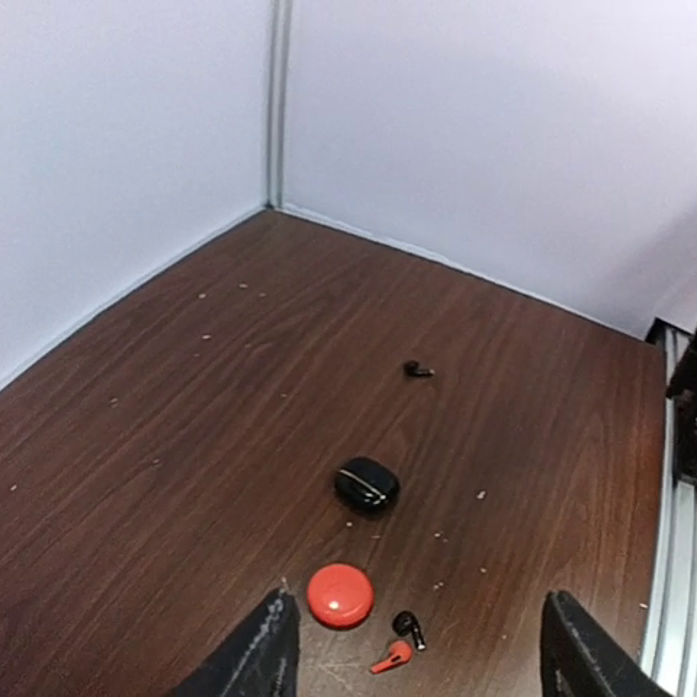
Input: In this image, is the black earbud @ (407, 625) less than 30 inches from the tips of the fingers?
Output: yes
